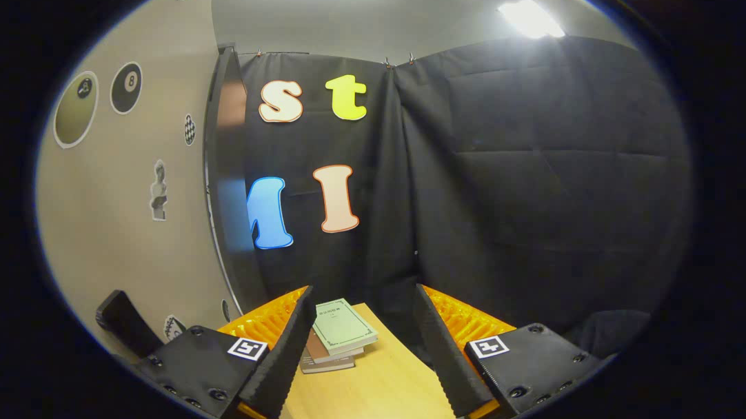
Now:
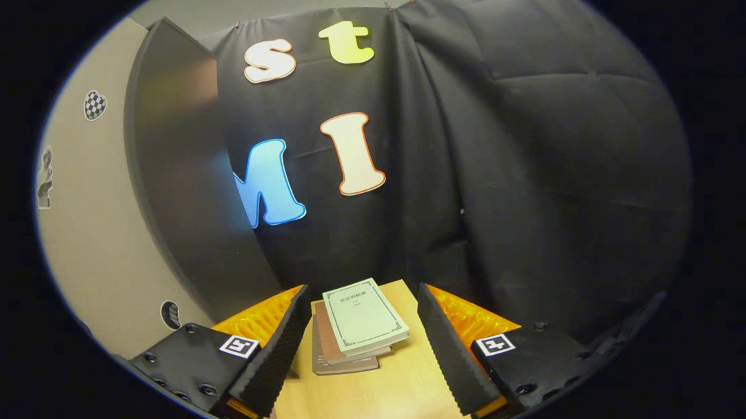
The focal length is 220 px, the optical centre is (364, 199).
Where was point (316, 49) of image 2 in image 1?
[321, 100]
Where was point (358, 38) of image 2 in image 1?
[356, 95]
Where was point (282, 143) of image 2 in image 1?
[281, 182]
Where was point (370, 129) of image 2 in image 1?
[352, 181]
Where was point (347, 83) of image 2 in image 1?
[340, 137]
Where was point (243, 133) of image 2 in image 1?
[250, 166]
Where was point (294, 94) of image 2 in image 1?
[296, 139]
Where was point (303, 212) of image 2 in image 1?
[290, 241]
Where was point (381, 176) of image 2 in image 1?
[355, 220]
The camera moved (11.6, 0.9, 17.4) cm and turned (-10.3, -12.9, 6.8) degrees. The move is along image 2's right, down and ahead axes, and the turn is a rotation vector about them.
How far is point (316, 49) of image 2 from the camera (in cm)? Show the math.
In image 1: (321, 100)
Lens distortion: too large to triangulate
Estimated depth: about 64.1 cm
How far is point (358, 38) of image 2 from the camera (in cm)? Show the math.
In image 1: (356, 95)
Lens distortion: too large to triangulate
Estimated depth: about 66.7 cm
